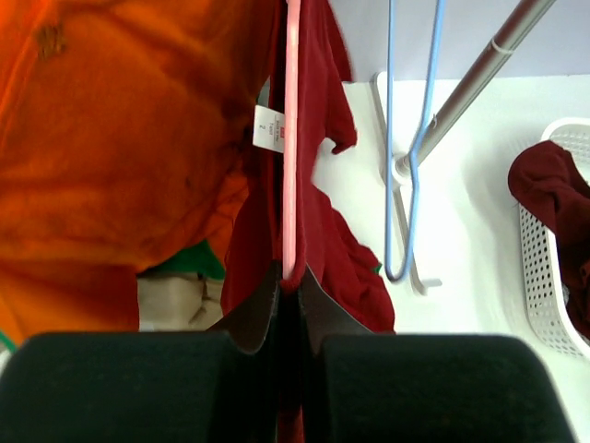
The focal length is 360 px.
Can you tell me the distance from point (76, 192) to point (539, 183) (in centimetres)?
50.1

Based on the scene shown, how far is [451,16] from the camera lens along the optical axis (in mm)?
511

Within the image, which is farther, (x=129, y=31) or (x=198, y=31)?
(x=198, y=31)

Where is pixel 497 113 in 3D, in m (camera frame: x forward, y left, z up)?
(0.624, -0.352, 0.194)

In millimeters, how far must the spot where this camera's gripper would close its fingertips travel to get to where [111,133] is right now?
144

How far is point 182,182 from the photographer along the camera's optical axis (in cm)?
34.1

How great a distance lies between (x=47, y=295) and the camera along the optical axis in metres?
0.209

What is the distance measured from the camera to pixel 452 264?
20.04 inches

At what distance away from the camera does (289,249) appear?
120 mm

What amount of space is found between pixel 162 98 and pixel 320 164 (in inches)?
13.02

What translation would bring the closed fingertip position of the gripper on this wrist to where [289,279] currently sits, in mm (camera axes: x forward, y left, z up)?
(-29, 1, 1)

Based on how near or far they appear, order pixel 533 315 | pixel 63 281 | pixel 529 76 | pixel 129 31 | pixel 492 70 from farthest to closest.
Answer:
pixel 529 76 > pixel 533 315 > pixel 492 70 > pixel 63 281 > pixel 129 31

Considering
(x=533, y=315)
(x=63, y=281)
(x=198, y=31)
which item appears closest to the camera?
(x=63, y=281)

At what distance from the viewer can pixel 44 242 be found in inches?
7.52

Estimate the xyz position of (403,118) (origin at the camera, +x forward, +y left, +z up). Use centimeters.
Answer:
(59.6, -17.8, 17.7)

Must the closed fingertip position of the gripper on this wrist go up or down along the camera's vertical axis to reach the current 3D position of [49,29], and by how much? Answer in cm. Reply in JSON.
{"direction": "up", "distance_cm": 10.0}

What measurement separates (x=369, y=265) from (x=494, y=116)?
14.95 inches

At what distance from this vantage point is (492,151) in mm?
592

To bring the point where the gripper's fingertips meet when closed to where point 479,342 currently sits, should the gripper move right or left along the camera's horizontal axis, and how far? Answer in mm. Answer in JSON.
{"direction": "right", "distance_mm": 19}

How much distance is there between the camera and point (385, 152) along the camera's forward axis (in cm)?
56.6

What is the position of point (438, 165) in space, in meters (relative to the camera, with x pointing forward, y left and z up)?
(0.569, -0.226, 0.094)

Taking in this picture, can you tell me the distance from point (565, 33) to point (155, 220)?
2.270 feet

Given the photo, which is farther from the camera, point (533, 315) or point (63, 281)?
point (533, 315)

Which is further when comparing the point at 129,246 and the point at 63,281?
the point at 129,246

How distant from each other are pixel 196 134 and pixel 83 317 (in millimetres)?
172

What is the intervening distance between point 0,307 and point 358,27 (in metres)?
0.514

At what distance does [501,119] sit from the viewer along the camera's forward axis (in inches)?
24.43
